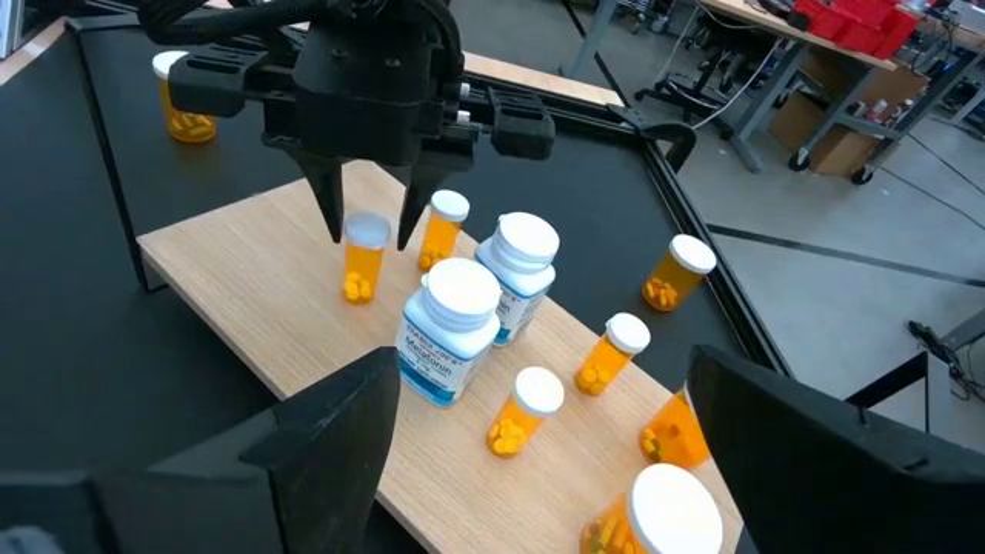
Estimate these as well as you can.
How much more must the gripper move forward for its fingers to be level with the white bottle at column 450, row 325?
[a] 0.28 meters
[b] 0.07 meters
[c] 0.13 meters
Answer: c
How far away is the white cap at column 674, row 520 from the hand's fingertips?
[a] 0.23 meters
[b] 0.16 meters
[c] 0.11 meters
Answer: b
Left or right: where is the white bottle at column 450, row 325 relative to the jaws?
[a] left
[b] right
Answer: a
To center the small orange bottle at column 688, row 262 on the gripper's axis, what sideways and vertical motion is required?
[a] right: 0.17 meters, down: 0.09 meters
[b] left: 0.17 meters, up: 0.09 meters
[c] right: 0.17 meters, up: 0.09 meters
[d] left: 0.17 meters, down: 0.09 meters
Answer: a
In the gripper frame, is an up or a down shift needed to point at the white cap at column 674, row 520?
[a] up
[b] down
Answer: b
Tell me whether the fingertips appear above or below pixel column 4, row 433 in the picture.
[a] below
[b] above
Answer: b
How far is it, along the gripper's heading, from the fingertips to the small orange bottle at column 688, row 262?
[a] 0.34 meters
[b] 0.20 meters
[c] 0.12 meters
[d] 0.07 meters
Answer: a
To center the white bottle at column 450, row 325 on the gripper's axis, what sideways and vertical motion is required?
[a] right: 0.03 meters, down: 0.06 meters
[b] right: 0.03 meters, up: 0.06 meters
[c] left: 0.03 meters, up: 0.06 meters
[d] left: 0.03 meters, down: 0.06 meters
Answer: d
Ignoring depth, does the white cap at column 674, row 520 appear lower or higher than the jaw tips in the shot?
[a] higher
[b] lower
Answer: b
